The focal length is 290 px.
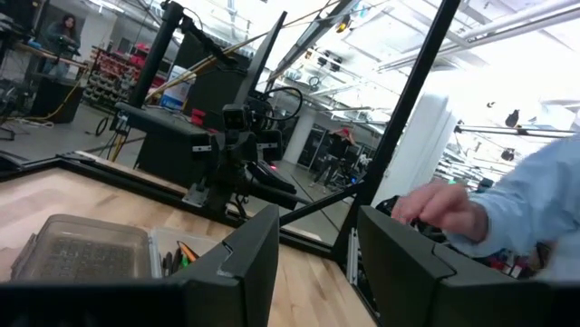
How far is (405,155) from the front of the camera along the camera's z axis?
11.643ft

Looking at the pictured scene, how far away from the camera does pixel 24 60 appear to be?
2603mm

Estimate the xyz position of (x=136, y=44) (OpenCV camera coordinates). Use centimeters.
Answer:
(-198.5, -154.0, 369.6)

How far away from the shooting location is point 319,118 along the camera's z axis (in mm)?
4770

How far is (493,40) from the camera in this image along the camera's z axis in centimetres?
291.3

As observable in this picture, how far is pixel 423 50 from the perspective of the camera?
0.631 metres

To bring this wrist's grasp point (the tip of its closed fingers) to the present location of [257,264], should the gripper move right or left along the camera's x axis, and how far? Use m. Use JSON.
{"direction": "left", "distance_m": 0.018}

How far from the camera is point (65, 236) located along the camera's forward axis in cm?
35.8

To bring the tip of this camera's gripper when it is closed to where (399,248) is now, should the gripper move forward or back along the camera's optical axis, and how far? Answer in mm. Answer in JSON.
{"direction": "back", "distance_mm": 36}

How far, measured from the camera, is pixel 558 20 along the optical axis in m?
2.531

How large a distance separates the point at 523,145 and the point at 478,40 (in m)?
1.722

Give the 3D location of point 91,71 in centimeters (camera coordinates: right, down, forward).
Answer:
(-234.7, -110.5, 338.1)

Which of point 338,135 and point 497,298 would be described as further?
point 338,135

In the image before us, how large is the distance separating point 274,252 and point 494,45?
4.017 metres

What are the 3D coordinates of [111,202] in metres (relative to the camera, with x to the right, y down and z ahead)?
(-0.296, 0.058, 0.478)

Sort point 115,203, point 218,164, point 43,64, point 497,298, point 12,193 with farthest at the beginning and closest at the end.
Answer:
point 43,64 > point 218,164 > point 115,203 > point 12,193 > point 497,298

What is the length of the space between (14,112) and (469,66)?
4.741 metres

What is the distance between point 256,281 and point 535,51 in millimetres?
4147

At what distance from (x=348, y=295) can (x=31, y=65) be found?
3498 millimetres

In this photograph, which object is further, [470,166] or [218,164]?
[470,166]

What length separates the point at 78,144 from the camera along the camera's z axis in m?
2.646

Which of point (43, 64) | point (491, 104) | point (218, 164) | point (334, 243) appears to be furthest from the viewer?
point (491, 104)

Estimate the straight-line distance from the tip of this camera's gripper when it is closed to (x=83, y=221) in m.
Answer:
0.420

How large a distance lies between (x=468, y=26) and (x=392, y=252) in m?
3.851

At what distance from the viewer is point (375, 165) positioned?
685mm

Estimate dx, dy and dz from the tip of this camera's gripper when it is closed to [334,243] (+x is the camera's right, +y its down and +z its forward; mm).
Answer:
(87, 159, 567)
